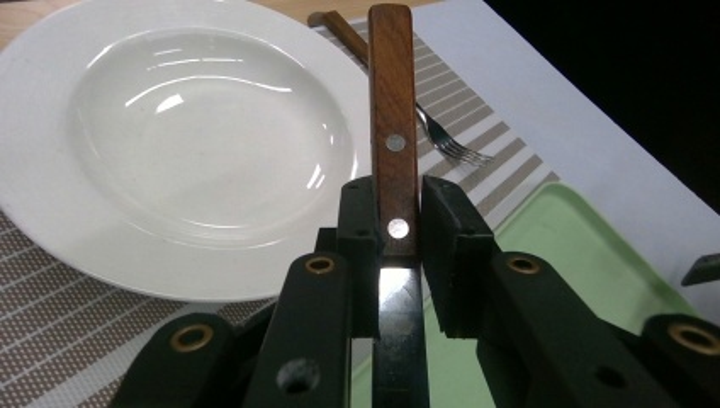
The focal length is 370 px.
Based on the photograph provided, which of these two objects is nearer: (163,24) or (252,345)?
(252,345)

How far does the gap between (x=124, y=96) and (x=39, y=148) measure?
0.202ft

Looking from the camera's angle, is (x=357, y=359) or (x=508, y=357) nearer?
(x=508, y=357)

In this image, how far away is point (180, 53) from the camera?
23.9 centimetres

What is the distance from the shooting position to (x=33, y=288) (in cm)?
16.5

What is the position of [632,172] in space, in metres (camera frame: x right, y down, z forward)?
(0.301, -0.035, 0.405)

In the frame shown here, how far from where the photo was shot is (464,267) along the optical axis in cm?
7.5

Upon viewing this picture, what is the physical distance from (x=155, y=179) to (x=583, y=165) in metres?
0.387

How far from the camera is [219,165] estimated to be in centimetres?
22.2

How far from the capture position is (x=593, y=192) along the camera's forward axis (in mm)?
360

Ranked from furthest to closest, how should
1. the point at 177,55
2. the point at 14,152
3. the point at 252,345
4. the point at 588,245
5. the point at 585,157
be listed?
1. the point at 585,157
2. the point at 588,245
3. the point at 177,55
4. the point at 14,152
5. the point at 252,345

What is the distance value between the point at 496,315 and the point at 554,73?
485mm

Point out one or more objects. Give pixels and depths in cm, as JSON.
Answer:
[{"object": "fork", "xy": [442, 135], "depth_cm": 32.1}, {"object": "white plate", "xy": [170, 153], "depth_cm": 21.4}, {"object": "brown wooden handle", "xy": [391, 109], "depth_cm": 10.3}]

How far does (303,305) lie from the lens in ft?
0.195

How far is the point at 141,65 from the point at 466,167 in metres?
0.247

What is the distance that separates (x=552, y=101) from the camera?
0.425 metres

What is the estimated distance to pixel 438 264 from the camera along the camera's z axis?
8.3cm

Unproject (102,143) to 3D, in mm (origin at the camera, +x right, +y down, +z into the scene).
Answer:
(-137, -32, 195)
